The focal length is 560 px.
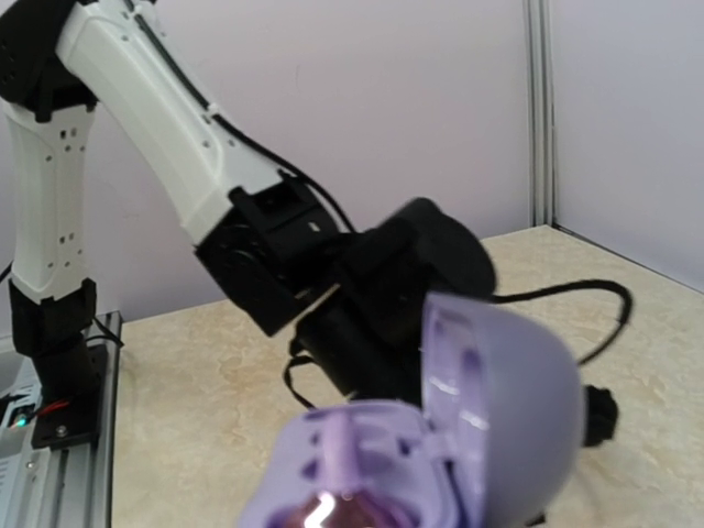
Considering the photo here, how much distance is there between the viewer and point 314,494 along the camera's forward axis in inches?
2.81

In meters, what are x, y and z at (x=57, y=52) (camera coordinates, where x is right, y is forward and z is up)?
(-0.201, 0.351, 0.147)

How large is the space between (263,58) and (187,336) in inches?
15.50

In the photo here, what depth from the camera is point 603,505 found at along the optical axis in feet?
1.22

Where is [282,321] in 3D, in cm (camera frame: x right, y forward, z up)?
(-3.8, 32.8, -3.4)

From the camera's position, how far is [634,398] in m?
0.48

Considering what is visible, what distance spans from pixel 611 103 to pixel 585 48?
0.10 meters

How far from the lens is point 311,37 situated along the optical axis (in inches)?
30.23

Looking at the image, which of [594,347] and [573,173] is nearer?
[594,347]

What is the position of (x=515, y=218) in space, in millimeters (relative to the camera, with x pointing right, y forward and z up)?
(304, 986, 82)

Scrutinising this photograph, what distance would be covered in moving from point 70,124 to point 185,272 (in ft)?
1.39

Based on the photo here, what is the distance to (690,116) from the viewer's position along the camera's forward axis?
0.65 metres

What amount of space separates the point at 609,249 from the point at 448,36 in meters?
0.42

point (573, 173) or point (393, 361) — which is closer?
point (393, 361)

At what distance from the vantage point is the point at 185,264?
0.82 metres

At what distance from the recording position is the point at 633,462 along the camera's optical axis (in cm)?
40.6

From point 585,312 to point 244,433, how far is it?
1.362 ft

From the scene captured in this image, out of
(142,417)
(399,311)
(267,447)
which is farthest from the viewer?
(142,417)

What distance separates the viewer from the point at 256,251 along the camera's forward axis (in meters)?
0.32

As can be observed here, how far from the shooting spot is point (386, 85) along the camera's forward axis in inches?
32.61

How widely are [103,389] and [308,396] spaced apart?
9.38 inches

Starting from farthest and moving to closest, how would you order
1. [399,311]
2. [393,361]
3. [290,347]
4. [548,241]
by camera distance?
1. [548,241]
2. [290,347]
3. [393,361]
4. [399,311]
